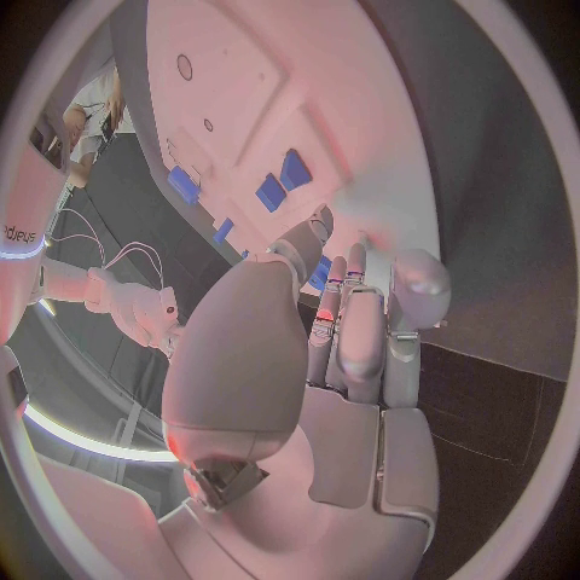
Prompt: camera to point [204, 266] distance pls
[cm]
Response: Approximately 115.8 cm.

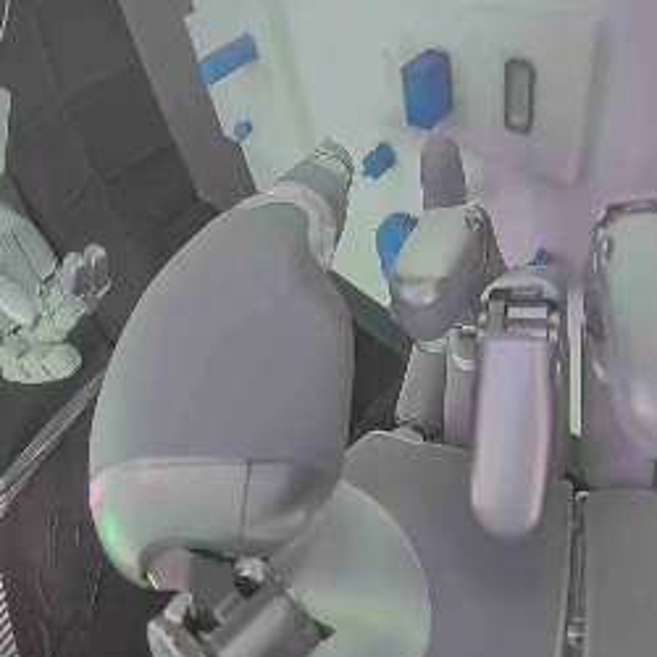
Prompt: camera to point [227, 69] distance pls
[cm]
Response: Approximately 20.5 cm.

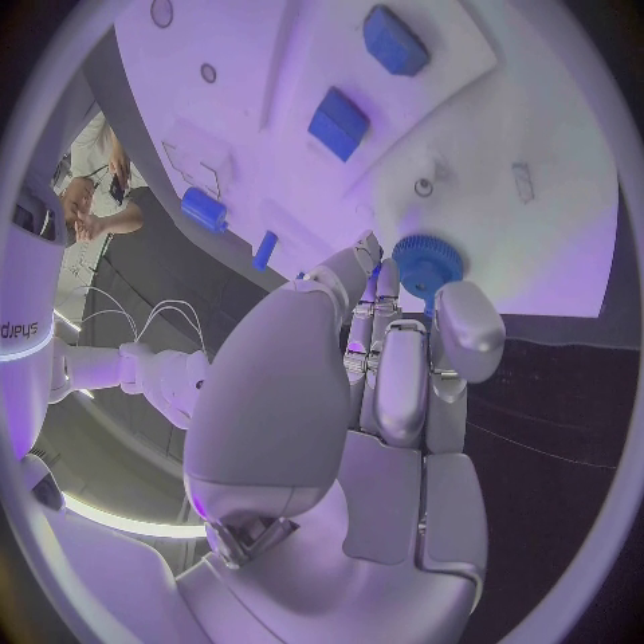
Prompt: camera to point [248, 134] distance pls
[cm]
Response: Approximately 9.9 cm.

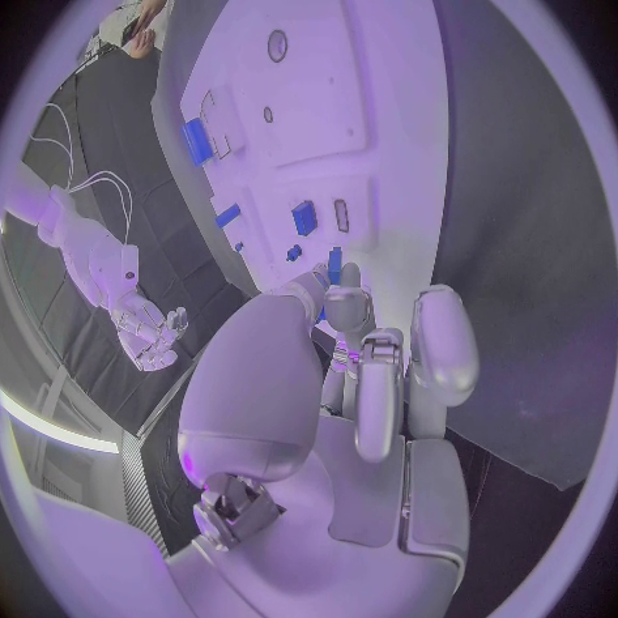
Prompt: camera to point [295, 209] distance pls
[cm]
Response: Approximately 15.2 cm.

